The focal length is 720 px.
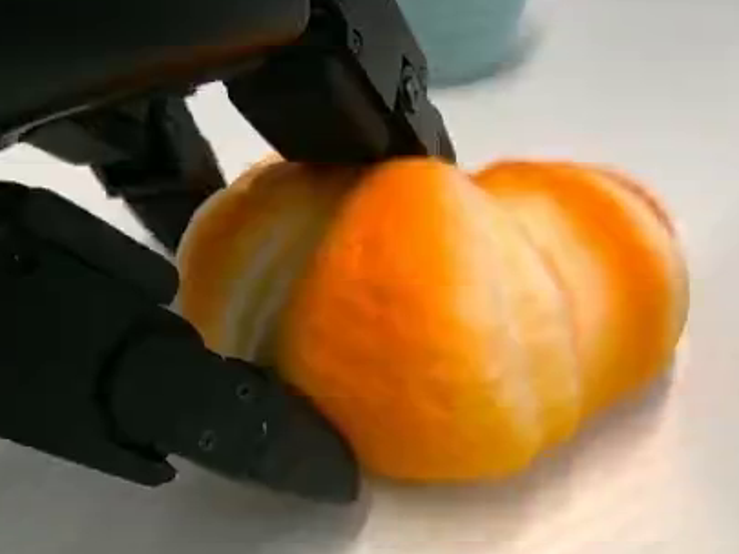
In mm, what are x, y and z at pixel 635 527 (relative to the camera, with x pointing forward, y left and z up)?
(143, -50, -48)

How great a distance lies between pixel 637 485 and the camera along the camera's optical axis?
0.150 meters

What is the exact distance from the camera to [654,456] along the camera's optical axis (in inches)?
6.11

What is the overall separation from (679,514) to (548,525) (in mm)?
25

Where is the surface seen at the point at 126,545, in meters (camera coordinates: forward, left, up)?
(0.147, 0.050, -0.055)

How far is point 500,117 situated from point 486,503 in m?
0.179

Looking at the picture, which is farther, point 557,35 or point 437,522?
point 557,35

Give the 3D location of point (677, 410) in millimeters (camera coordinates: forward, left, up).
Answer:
(164, -67, -29)

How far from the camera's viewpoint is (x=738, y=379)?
170mm

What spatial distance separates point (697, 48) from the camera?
32.6 cm

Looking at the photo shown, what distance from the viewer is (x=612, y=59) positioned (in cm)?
32.6

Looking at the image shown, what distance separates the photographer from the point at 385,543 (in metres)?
0.144

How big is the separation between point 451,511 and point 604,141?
16.5 cm

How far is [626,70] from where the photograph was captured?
0.315 metres

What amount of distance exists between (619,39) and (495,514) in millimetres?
271

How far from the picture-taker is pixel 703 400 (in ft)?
0.544

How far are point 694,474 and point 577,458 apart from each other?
0.88 inches

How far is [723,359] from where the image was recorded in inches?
6.89

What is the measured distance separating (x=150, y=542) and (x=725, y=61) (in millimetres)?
296
